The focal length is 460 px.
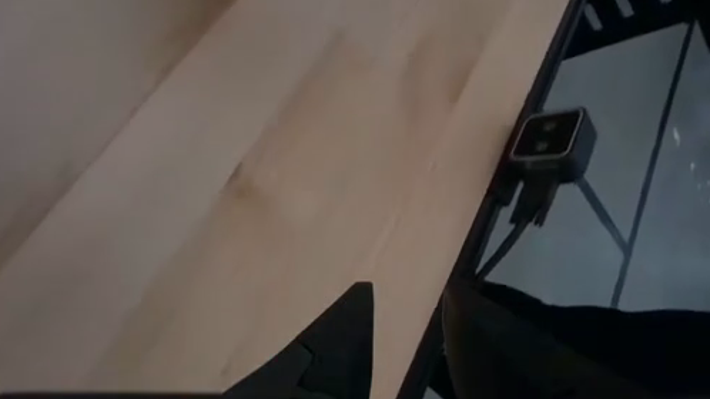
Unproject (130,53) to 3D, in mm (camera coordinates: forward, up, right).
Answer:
(195, 60, -92)

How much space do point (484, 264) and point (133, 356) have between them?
22.3 cm

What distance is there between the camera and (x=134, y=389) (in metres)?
0.186

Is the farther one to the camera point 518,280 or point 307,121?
point 518,280

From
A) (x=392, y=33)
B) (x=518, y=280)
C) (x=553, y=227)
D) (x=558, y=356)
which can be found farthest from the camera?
(x=553, y=227)

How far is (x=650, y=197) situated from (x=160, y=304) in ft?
9.846

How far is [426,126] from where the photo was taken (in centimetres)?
30.0

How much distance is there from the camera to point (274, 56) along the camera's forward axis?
236mm

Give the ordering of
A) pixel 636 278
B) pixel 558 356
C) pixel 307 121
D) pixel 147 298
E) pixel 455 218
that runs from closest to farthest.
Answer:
1. pixel 558 356
2. pixel 147 298
3. pixel 307 121
4. pixel 455 218
5. pixel 636 278

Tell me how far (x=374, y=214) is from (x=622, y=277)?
2.520 meters

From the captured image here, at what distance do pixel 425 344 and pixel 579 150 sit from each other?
162 mm

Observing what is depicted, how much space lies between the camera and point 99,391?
0.185 m

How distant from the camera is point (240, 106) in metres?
0.223

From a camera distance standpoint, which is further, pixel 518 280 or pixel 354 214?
pixel 518 280

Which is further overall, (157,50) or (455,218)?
(455,218)

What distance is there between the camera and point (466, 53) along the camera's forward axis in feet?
1.075

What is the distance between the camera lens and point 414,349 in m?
0.281

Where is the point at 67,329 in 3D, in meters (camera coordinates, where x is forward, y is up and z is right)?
(0.174, -0.049, -0.108)

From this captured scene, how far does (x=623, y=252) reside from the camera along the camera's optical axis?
2.347 meters

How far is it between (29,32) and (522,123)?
0.307m

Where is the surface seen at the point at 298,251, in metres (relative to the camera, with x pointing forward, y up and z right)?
(0.237, -0.027, -0.029)

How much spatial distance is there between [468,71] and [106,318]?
0.268 metres

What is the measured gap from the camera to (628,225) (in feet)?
7.872
